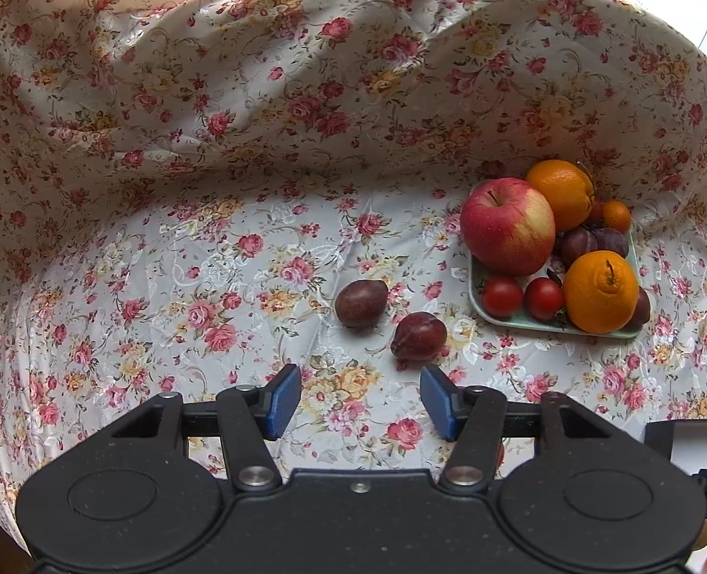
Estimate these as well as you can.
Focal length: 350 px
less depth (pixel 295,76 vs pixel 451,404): Pixel 451,404
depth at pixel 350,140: 0.302m
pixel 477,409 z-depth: 0.086m
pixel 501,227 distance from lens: 0.229m
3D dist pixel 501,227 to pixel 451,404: 0.170m
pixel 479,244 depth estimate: 0.246m
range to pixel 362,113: 0.269m
